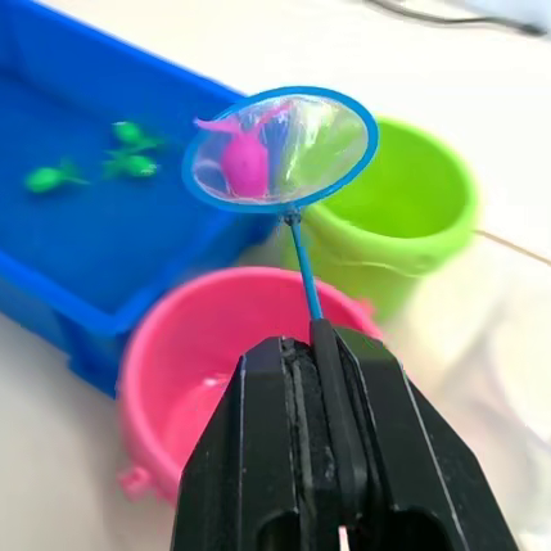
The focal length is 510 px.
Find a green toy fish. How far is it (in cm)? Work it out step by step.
Location: (46, 179)
Opposite edges: (24, 182), (77, 171)
Span in pixels = √((77 - 24)² + (182 - 171)²) = 54 px
Physical span ≈ 3.5 cm
Depth = focal length · physical span / span in pixels = 510 · 3.5 / 54 = 33.1 cm
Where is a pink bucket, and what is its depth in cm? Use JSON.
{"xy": [221, 311], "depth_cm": 23.9}
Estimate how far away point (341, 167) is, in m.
0.194
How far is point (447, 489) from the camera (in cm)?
5.7
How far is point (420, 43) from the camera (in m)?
0.557
